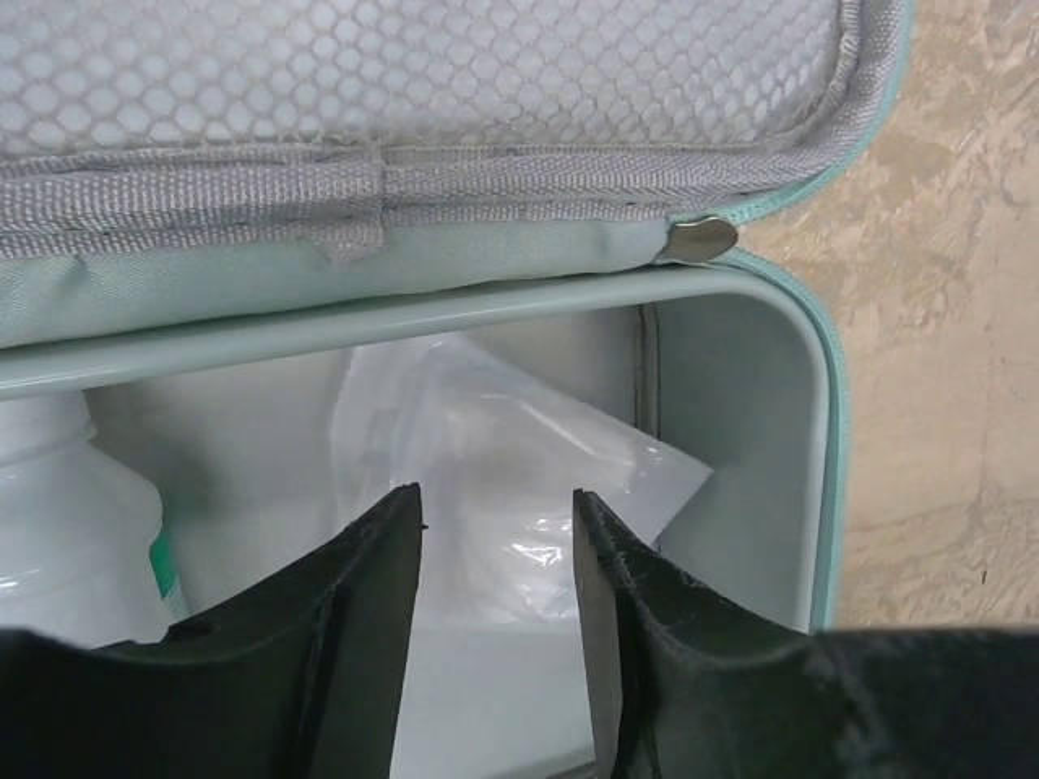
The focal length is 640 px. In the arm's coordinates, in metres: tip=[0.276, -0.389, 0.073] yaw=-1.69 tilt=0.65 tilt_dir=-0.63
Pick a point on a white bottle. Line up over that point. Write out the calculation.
White bottle: pixel (88, 575)
Going straight down, the gripper lands at: (447, 435)
Error right in the picture: about -0.086 m
Error up in the picture: about -0.007 m
Picture right, in the arm's axes = (cos(yaw), sin(yaw)) = (cos(-1.69), sin(-1.69)) = (-0.119, -0.993)
Picture up, in the arm's axes = (-sin(yaw), cos(yaw)) = (0.993, -0.119)
Move = error right * picture right + error up * picture up = -0.086 * (-0.119, -0.993) + (-0.007) * (0.993, -0.119) = (0.003, 0.086) m
Goal = tip + move = (0.276, -0.389) + (0.003, 0.086) = (0.279, -0.303) m
Length of the move = sqrt(0.003^2 + 0.086^2) = 0.086 m
Lined up before the move (within 0.02 m)? 0.086 >= 0.02, so no
